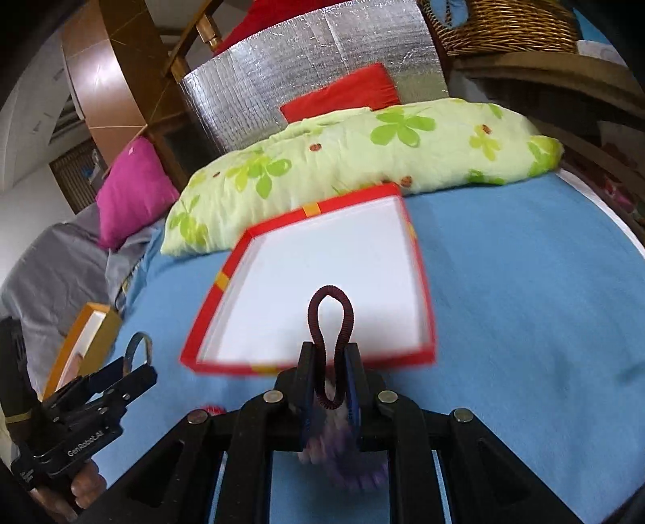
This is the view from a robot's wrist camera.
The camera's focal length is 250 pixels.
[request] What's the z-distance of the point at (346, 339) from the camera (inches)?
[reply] around 4.9 in
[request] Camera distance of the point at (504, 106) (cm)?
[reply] around 56.9 cm
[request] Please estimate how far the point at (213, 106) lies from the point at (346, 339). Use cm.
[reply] around 111.2 cm
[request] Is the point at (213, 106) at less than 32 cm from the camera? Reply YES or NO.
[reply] NO
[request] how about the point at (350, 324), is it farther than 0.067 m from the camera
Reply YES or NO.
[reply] YES
